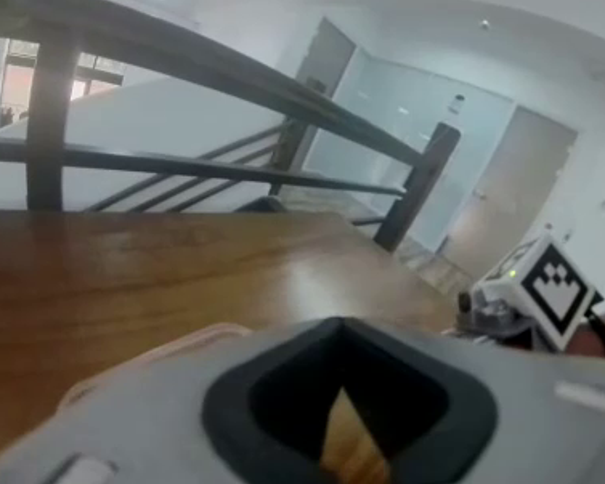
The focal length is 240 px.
Depth-wise, point (283,44) exceeds point (299,308) by 2.29 metres.
A string stretched from point (198,218) to point (499,4) would measure 2.10 metres.
The estimated depth of point (235,148) from the camera is 2.09 metres.
The distance of point (454,135) from point (299,308) is about 1.65 metres.
The additional distance from the camera to point (493,173), beyond point (454,135), is 1.37 metres.
Point (198,218) has a depth from the camera of 0.43 metres.
From where the picture was taken, point (499,4) is about 0.79 metres away.
